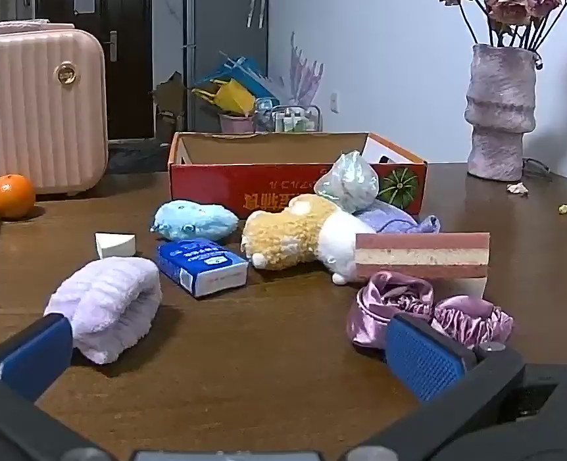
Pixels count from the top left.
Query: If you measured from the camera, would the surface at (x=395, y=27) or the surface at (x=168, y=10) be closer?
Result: The surface at (x=395, y=27) is nearer.
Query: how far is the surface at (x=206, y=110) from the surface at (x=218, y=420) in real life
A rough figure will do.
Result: 3.0 metres or so.
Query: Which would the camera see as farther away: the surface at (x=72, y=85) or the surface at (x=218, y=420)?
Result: The surface at (x=72, y=85), I'd say.
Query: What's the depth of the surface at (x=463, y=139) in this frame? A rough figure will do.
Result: Roughly 1.3 metres.
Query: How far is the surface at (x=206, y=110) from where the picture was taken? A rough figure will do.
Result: It's roughly 3.1 metres from the lens.
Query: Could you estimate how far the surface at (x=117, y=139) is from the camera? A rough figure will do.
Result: 4.8 metres or so.
